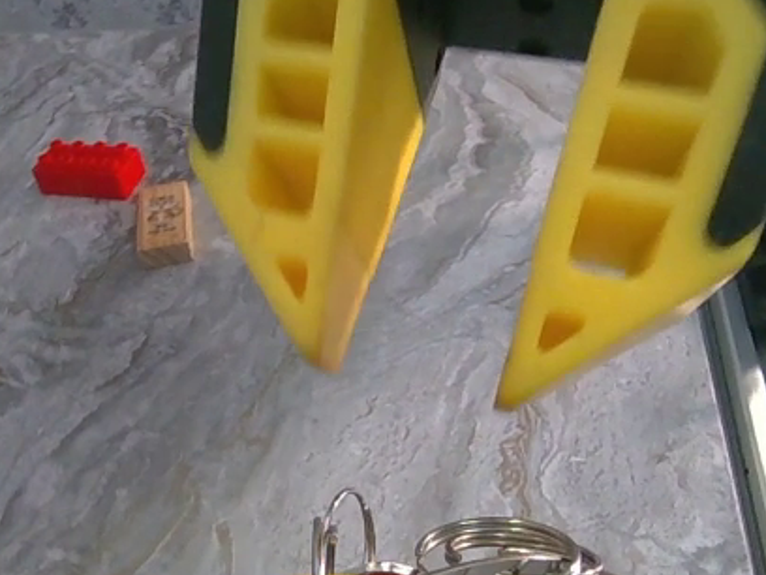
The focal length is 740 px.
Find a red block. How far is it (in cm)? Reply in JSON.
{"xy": [100, 170], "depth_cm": 45.9}
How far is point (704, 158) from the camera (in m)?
0.09
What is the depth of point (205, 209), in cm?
45.1
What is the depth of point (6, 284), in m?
0.42
